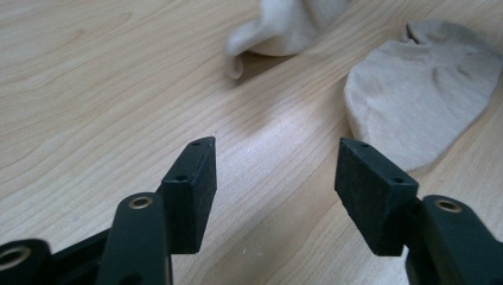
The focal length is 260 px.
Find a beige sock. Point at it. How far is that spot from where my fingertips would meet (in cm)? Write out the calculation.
Where the fingertips would meet: at (273, 159), depth ≈ 11.4 cm
Beige sock: at (421, 83), depth ≈ 19.1 cm
Ahead = object depth − fingertip depth = 19.1 − 11.4 = 7.7 cm
Right of the fingertips ≈ 11.8 cm
Down from the fingertips ≈ -5.2 cm
Distance = √(ahead² + right² + down²) = √(7.7² + 11.8² + (-5.2)²) = 15.0 cm
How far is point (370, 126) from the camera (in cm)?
16.9
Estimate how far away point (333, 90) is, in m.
0.187
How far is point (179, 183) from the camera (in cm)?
7.0
